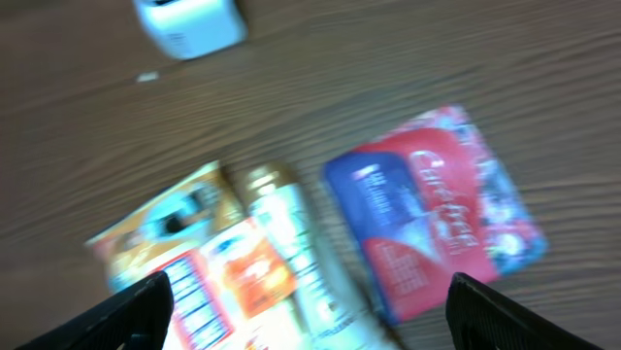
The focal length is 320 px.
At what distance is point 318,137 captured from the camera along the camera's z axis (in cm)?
31.9

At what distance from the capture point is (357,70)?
12.78 inches

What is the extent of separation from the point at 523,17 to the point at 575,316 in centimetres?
26.5

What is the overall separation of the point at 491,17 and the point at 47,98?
54.4 centimetres

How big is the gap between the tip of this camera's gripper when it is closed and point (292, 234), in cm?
15.8

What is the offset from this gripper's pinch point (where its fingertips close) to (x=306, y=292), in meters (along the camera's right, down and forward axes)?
(-0.001, 0.057, 0.150)

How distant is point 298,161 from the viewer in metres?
0.319

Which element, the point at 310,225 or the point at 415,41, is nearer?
the point at 310,225

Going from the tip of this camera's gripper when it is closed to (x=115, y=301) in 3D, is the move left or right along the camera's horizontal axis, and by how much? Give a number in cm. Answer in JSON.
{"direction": "left", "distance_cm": 4.4}

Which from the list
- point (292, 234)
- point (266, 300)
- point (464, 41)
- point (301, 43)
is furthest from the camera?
point (301, 43)

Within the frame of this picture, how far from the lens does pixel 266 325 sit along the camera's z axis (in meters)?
0.272

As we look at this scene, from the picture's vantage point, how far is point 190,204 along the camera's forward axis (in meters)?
0.289

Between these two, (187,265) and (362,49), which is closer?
(187,265)

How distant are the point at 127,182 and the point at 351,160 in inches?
10.49

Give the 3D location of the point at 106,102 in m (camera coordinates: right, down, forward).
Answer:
(-0.253, -0.089, 0.393)

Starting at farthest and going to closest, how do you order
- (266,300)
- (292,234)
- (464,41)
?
1. (464,41)
2. (266,300)
3. (292,234)

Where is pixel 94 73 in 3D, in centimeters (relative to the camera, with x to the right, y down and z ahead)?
(-27.9, -13.1, 40.8)

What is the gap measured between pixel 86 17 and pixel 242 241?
40.1 cm

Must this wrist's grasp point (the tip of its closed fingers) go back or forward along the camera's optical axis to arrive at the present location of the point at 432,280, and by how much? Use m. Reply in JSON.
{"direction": "forward", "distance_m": 0.124}

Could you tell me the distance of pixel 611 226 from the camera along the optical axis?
0.814ft

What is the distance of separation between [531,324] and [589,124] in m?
0.291

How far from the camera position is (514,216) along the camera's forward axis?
21.4 centimetres

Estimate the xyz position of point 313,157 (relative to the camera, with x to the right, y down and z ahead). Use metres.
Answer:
(0.006, -0.016, 0.316)

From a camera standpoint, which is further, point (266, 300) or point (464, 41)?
point (464, 41)

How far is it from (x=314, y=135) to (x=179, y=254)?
0.556 ft

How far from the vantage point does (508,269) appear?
0.215 metres

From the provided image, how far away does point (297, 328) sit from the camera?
0.271 m
